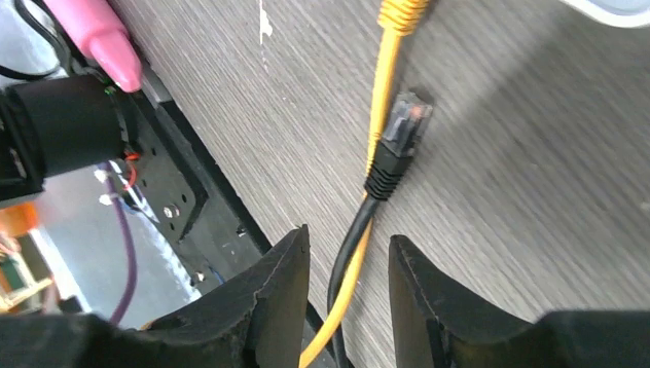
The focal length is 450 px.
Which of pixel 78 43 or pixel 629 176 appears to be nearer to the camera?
pixel 629 176

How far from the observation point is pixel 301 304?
134 mm

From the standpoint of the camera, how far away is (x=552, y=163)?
13.4cm

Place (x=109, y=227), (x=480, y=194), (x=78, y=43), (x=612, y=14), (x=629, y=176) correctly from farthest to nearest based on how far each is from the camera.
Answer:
(x=109, y=227) > (x=78, y=43) > (x=480, y=194) > (x=629, y=176) > (x=612, y=14)

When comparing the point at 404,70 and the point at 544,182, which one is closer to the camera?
the point at 544,182

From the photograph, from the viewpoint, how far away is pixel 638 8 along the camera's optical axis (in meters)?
0.089

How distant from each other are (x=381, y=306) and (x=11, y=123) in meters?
0.235

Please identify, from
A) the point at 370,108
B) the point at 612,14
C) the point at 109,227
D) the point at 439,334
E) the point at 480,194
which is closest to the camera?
the point at 439,334

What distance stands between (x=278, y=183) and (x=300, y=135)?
0.036 m

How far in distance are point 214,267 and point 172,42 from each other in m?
0.151

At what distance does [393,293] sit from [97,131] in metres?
0.248

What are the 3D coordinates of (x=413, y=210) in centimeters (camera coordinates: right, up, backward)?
(3.6, -1.1, -17.9)

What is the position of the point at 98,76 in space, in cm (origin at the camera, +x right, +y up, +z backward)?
(-15.3, 7.3, -31.0)

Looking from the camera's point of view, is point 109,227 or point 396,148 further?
point 109,227

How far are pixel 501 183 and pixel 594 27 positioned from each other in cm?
5.5

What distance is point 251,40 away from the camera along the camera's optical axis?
0.709 feet

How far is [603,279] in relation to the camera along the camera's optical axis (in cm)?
13.4

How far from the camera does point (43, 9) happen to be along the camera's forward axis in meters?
0.317

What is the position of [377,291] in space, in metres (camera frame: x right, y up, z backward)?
(0.026, -0.051, -0.210)

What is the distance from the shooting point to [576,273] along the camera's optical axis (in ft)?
0.456

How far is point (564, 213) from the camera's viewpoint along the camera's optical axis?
0.136 metres

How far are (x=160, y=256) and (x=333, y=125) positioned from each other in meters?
0.249

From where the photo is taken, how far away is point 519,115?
137 millimetres
